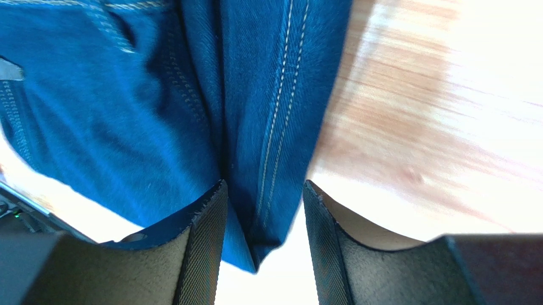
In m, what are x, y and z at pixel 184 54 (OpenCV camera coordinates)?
(-0.048, -0.056, 0.158)

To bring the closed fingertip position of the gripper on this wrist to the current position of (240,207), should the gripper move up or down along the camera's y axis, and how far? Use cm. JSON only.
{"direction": "down", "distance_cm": 2.2}

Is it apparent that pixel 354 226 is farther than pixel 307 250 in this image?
No

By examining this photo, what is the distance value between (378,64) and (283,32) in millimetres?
45

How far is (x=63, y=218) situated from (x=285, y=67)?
41.0 cm

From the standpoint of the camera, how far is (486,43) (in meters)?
0.102

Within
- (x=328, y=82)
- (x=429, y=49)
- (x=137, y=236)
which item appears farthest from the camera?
(x=328, y=82)

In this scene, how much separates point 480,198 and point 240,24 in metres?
0.142

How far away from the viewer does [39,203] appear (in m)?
0.401

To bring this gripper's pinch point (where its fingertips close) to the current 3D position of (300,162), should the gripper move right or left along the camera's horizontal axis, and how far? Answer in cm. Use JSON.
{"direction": "right", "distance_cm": 1.9}

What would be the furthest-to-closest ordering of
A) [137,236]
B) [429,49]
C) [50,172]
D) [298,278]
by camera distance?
[50,172], [298,278], [429,49], [137,236]

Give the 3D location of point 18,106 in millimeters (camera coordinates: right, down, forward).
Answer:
(-234, -42, 254)

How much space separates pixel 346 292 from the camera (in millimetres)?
67

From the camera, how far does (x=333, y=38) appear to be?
0.121 metres

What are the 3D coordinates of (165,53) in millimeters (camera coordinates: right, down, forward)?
(-58, -56, 155)

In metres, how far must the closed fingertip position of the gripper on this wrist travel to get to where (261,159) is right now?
0.022

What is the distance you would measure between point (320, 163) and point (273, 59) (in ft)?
0.206

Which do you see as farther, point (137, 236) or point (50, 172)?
point (50, 172)

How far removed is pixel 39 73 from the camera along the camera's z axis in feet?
0.694

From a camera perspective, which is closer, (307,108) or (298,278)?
(307,108)

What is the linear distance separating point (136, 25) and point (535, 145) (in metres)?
0.195

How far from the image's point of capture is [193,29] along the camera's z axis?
0.148 m

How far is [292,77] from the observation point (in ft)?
0.445

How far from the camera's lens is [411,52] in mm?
114

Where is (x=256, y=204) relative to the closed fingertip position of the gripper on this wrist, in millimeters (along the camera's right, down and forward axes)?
(-8, 19, 38)

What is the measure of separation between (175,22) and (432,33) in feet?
0.413

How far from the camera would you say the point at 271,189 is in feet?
0.577
